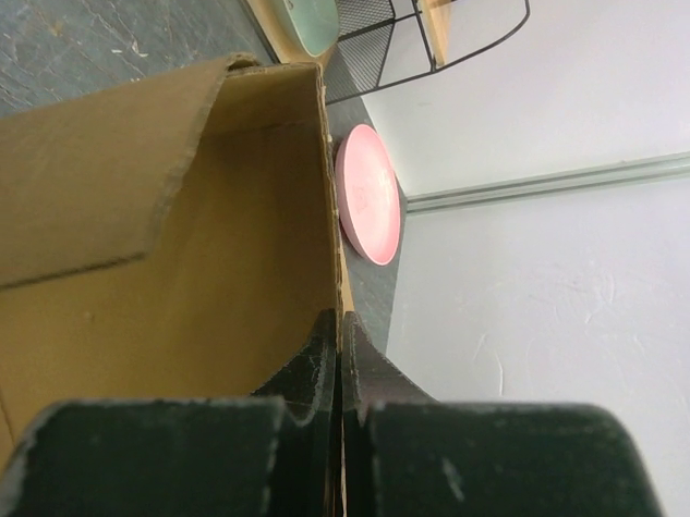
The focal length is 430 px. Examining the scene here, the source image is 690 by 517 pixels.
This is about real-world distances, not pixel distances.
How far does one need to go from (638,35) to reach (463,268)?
15.96 inches

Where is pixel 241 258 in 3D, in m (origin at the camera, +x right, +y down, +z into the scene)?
(-0.043, 0.000, 0.176)

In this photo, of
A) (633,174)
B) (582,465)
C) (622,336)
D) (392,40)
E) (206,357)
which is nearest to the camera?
(582,465)

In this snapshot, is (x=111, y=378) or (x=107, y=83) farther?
(x=107, y=83)

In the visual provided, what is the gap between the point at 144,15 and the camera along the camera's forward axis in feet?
0.995

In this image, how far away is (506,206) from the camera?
78.8cm

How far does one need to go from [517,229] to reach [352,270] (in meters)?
0.346

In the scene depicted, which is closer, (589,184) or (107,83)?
(107,83)

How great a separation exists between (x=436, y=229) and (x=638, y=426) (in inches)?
17.48

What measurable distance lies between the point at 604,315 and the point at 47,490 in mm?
699

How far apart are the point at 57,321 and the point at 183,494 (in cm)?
20.1

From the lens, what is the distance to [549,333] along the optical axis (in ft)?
2.035

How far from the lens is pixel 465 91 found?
66.7cm

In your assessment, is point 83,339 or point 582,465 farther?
point 83,339

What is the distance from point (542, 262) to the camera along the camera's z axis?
2.273 feet

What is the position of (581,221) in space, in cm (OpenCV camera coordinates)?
(39.4, -6.2, 70.6)

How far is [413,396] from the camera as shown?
0.075 meters

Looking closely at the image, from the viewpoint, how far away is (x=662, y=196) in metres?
0.671

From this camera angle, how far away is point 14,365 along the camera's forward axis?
0.191 metres

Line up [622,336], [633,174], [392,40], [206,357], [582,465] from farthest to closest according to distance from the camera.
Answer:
[633,174]
[392,40]
[622,336]
[206,357]
[582,465]

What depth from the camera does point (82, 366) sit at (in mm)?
192

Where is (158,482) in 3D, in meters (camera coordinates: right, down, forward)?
(-0.013, 0.016, 0.030)

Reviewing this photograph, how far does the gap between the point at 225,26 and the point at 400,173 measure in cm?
50.0
